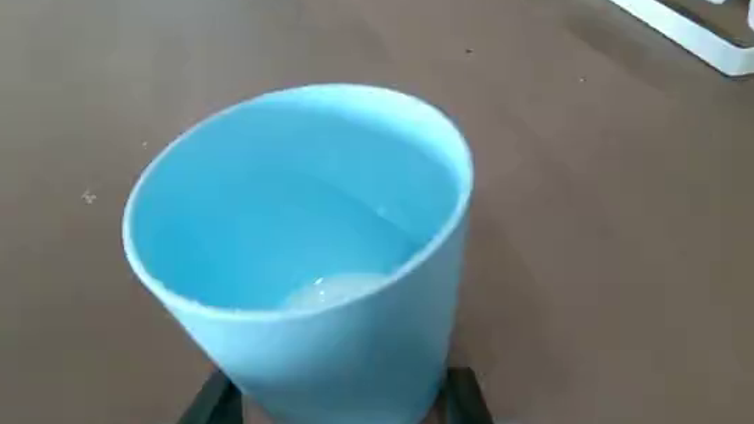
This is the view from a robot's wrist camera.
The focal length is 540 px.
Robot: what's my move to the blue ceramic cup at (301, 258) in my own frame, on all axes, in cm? The blue ceramic cup at (301, 258) is 1.5 centimetres left, 3.3 centimetres up and 2.0 centimetres forward.
